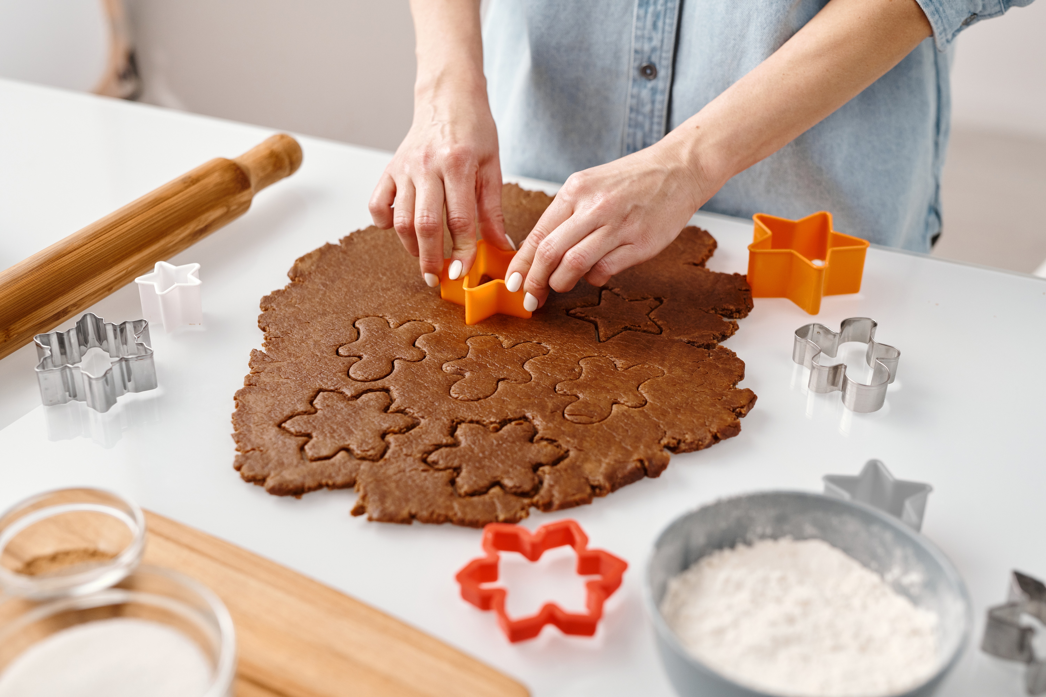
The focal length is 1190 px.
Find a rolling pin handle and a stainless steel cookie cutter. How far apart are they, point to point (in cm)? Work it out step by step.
Rolling pin handle: at (270, 161), depth ~ 99.2 cm
Stainless steel cookie cutter: at (94, 376), depth ~ 73.4 cm
Gap across the image ~ 18.1 cm
Depth gap = 99.2 - 73.4 = 25.8 cm
Straight-line distance = sqrt(gap across the image**2 + depth gap**2) = sqrt(18.1**2 + 25.8**2) = 31.5 cm
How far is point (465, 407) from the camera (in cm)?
74.3
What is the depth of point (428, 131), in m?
0.89
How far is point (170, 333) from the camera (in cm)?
82.1
